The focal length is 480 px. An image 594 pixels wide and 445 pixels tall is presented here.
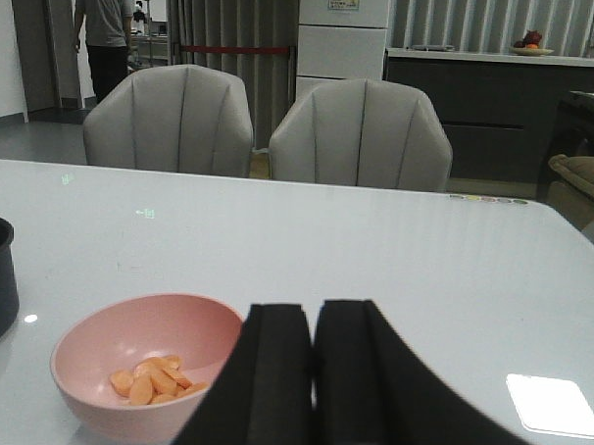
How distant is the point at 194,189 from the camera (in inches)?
34.10

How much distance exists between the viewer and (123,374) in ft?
1.264

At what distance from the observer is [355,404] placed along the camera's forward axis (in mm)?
85

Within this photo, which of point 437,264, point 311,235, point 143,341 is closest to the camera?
point 143,341

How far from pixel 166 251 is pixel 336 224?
25.7 cm

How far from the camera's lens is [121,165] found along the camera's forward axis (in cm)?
139.6

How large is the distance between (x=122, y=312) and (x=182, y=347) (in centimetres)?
5.8

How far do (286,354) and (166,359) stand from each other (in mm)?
337

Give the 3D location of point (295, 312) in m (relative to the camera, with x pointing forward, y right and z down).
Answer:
(0.110, 0.000, 0.020)

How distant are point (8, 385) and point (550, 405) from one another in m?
0.432

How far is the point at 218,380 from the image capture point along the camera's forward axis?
87mm

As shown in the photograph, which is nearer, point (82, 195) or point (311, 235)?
point (311, 235)

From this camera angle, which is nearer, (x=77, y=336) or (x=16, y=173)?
(x=77, y=336)

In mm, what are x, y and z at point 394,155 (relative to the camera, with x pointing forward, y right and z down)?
(1306, 265, -183)

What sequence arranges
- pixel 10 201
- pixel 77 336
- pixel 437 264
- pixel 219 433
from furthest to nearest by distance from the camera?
pixel 10 201 > pixel 437 264 > pixel 77 336 > pixel 219 433

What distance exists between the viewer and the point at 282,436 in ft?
0.250

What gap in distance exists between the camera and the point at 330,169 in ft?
4.426

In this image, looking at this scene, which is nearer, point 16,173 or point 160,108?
point 16,173

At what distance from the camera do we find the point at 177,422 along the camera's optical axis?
0.311 metres

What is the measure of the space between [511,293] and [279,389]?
0.542m

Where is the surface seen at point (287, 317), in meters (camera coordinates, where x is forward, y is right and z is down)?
(0.108, -0.002, 0.021)

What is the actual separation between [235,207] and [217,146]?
2.054ft

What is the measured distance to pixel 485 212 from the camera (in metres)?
0.814
